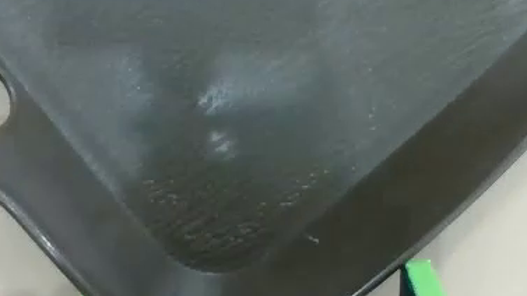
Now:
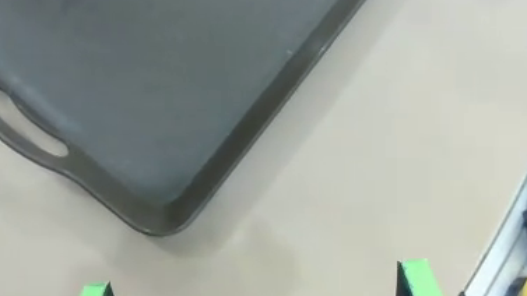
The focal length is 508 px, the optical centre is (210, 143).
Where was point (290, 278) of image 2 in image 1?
out of view
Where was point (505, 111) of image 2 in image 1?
out of view
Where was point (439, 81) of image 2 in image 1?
out of view
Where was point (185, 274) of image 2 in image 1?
out of view
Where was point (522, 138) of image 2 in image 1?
out of view
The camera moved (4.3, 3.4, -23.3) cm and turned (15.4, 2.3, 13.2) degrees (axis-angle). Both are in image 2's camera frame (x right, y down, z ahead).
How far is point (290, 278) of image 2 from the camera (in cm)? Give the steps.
In image 1: out of view, so can't triangulate
Estimated depth ~ 37.9 cm
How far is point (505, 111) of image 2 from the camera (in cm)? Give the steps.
In image 1: out of view, so can't triangulate
Estimated depth ~ 42.1 cm
